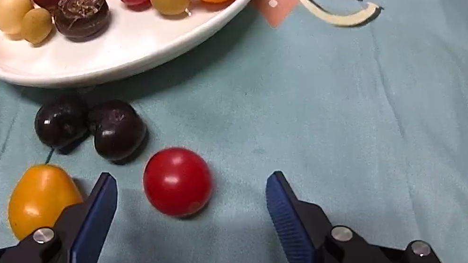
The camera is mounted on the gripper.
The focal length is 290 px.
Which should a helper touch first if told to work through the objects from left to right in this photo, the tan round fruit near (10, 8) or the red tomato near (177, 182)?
The tan round fruit
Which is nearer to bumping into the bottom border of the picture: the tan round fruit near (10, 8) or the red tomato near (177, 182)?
The red tomato
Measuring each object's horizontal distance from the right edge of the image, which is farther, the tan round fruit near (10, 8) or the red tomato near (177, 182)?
The tan round fruit
